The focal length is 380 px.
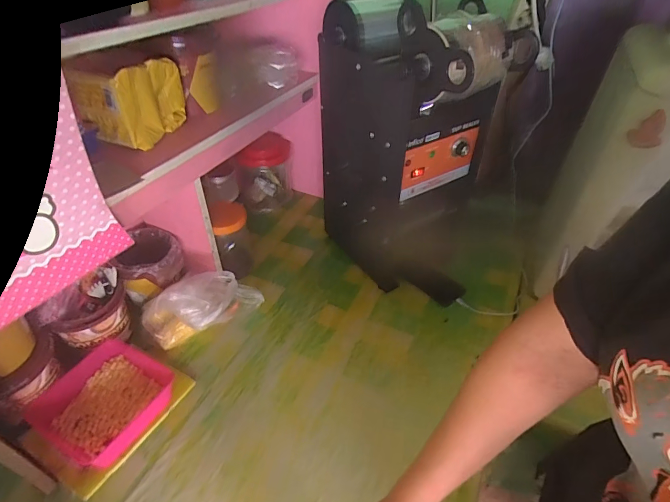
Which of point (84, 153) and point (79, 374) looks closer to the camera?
point (84, 153)

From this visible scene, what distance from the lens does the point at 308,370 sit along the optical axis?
682 mm

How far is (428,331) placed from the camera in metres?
0.74

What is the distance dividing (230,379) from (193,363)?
0.276ft

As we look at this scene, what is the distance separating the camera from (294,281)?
833 millimetres

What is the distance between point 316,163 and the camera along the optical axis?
1051 mm

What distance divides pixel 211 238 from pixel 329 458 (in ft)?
1.47

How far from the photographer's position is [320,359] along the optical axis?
0.70 m

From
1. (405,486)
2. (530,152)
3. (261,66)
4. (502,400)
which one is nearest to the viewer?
(502,400)

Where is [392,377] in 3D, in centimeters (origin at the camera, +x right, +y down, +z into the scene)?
(10.3, 22.6, 67.4)

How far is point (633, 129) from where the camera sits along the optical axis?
1.803ft

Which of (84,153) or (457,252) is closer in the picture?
(84,153)

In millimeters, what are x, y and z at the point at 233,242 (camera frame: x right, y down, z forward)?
(-222, -19, 823)

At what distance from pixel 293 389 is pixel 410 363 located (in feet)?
0.71

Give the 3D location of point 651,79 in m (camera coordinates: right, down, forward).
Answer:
(0.434, -0.235, 0.517)

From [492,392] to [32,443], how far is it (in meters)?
0.65

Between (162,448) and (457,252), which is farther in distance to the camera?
(457,252)

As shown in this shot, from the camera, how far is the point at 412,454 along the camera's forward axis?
1.896 ft

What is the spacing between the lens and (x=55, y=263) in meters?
0.44

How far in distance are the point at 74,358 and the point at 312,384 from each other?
44.0cm

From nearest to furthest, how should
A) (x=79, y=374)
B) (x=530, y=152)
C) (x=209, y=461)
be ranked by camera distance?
(x=209, y=461)
(x=79, y=374)
(x=530, y=152)

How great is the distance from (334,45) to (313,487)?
2.409 ft

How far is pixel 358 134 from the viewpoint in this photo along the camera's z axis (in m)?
0.86
